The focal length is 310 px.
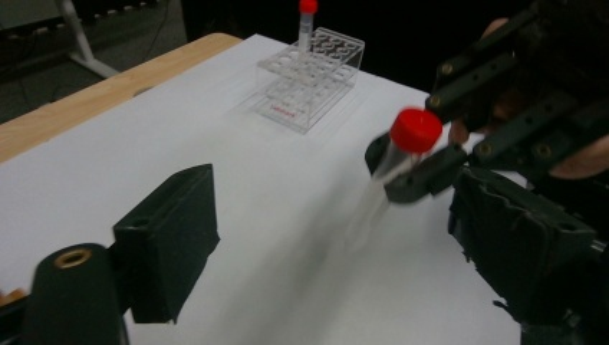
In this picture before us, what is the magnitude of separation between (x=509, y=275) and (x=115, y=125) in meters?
0.423

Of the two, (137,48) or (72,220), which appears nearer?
(72,220)

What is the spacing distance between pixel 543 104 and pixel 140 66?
1.821 ft

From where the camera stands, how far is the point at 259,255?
0.915 ft

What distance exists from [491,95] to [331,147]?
23.3cm

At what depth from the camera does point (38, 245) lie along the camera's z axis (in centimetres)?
26.3

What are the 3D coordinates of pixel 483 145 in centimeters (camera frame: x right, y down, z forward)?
(8.3, -1.3, 14.4)

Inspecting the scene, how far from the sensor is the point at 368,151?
0.545ft

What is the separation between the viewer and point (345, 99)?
474 millimetres

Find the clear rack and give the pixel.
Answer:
(309, 76)

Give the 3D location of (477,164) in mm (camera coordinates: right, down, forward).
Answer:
(81, -4, 146)

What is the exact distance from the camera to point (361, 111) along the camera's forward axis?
0.458 m

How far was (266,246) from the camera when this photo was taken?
285 millimetres

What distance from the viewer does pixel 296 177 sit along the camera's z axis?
1.152ft

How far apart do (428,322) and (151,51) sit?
1.979 m

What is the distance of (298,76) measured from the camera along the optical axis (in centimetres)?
37.0

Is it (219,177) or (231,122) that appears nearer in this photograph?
(219,177)

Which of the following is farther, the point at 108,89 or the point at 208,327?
the point at 108,89
